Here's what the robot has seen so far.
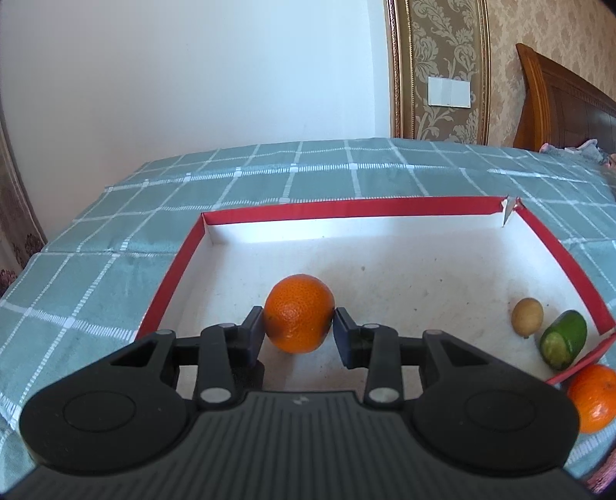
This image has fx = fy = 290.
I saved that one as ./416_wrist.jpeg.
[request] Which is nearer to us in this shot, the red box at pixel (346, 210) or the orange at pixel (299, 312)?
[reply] Measured from the camera, the closer of the red box at pixel (346, 210) and the orange at pixel (299, 312) is the orange.
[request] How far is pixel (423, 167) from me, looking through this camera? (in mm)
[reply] The range from the camera to pixel (423, 167) is 410 mm.
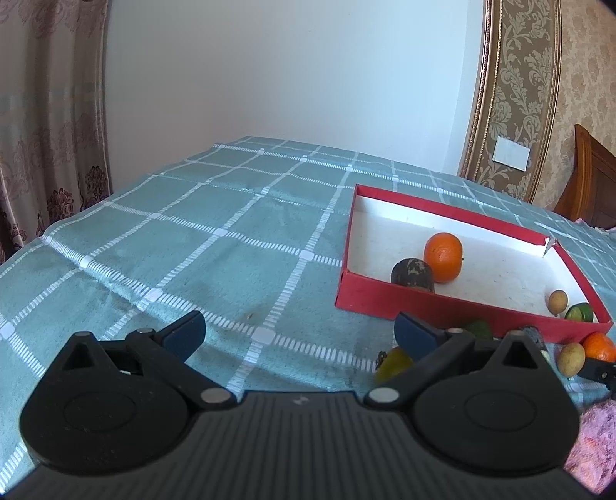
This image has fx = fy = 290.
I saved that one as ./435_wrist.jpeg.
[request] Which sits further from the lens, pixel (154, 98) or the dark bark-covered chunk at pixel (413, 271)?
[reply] Between pixel (154, 98) and the dark bark-covered chunk at pixel (413, 271), the one that lies farther from the camera is pixel (154, 98).
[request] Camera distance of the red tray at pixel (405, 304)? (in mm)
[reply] From the lens, the red tray at pixel (405, 304) is about 184 mm away.
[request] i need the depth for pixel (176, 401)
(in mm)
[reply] Measured from the camera, pixel (176, 401) is 55 mm away.
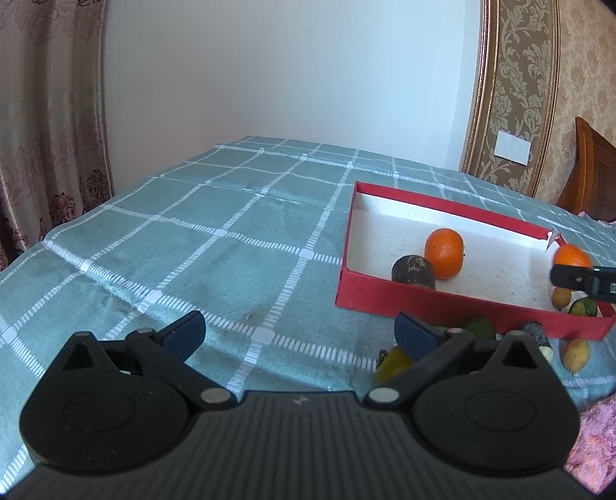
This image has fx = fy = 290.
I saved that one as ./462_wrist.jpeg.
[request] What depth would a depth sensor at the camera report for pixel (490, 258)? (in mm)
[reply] In camera coordinates, pixel (490, 258) has a depth of 276 mm.
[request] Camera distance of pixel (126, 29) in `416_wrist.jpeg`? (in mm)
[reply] The estimated depth of pixel (126, 29) in `416_wrist.jpeg` from the camera is 505 mm.
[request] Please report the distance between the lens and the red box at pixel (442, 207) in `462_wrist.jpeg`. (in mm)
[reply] The photo places the red box at pixel (442, 207) in `462_wrist.jpeg` at a depth of 327 mm.
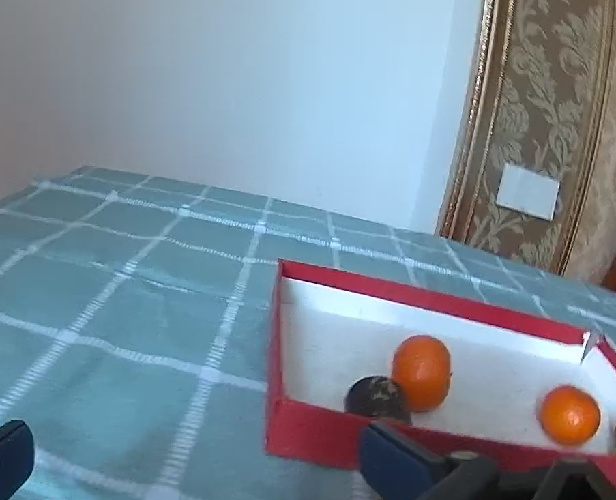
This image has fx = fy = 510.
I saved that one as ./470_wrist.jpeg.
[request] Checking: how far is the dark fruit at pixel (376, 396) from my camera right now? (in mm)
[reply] The range from the camera to the dark fruit at pixel (376, 396) is 241 mm.
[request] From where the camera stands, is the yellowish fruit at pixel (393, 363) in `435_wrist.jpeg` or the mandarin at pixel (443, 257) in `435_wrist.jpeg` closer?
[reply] Between the yellowish fruit at pixel (393, 363) in `435_wrist.jpeg` and the mandarin at pixel (443, 257) in `435_wrist.jpeg`, the one closer to the camera is the yellowish fruit.
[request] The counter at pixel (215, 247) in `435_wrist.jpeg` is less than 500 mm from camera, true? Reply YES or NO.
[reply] YES
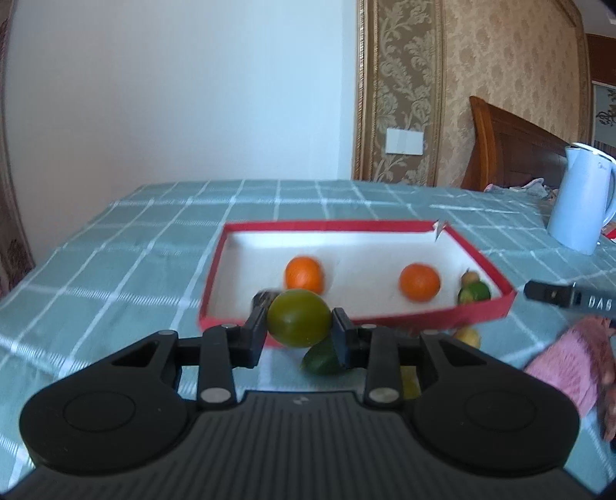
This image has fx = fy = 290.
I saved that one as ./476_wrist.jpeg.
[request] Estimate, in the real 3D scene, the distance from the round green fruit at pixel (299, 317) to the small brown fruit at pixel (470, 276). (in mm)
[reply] In the real scene, the round green fruit at pixel (299, 317) and the small brown fruit at pixel (470, 276) are separated by 248 mm, point to point.
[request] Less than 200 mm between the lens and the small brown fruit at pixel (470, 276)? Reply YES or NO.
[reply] NO
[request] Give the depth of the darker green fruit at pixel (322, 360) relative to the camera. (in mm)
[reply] The range from the camera to the darker green fruit at pixel (322, 360) is 192 mm.
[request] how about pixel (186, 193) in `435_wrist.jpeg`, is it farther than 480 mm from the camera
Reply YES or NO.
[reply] NO
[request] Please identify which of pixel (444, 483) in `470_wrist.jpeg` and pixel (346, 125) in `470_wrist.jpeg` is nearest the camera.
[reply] Looking at pixel (444, 483) in `470_wrist.jpeg` and pixel (346, 125) in `470_wrist.jpeg`, the camera sits closer to pixel (444, 483) in `470_wrist.jpeg`.
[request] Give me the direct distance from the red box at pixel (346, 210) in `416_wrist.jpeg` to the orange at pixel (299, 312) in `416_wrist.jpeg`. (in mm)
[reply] Measured in 3D, the distance from the red box at pixel (346, 210) in `416_wrist.jpeg` to the orange at pixel (299, 312) in `416_wrist.jpeg` is 143 mm.
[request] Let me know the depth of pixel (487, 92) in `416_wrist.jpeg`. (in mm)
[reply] Measured from the camera, pixel (487, 92) in `416_wrist.jpeg` is 711 mm away.
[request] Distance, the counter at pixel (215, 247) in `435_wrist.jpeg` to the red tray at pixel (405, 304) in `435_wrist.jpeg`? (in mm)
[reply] The distance from the counter at pixel (215, 247) in `435_wrist.jpeg` to the red tray at pixel (405, 304) in `435_wrist.jpeg` is 170 mm.
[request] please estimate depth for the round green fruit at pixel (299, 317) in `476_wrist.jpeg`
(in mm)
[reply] The scene depth at the round green fruit at pixel (299, 317) in `476_wrist.jpeg` is 132 mm.
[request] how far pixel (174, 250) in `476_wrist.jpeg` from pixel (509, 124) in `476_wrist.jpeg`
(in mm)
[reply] Straight-line distance, pixel (174, 250) in `476_wrist.jpeg` to pixel (509, 124) in `476_wrist.jpeg`: 1541 mm.
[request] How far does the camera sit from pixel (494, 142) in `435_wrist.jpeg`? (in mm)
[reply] In camera coordinates, pixel (494, 142) in `435_wrist.jpeg` has a depth of 744 mm.
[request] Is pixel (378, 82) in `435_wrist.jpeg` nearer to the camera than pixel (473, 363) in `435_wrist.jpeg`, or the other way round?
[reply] Weighing pixel (473, 363) in `435_wrist.jpeg` against pixel (378, 82) in `435_wrist.jpeg` for camera distance, the nearer is pixel (473, 363) in `435_wrist.jpeg`.
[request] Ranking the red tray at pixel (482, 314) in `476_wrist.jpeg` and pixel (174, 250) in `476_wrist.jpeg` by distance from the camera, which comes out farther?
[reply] Comparing the red tray at pixel (482, 314) in `476_wrist.jpeg` with pixel (174, 250) in `476_wrist.jpeg`, the object at greater depth is pixel (174, 250) in `476_wrist.jpeg`.
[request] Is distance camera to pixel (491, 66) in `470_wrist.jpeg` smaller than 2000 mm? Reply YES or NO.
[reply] YES
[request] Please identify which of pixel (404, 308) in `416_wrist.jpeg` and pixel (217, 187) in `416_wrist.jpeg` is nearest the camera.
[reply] For pixel (404, 308) in `416_wrist.jpeg` versus pixel (217, 187) in `416_wrist.jpeg`, closer to the camera is pixel (404, 308) in `416_wrist.jpeg`.
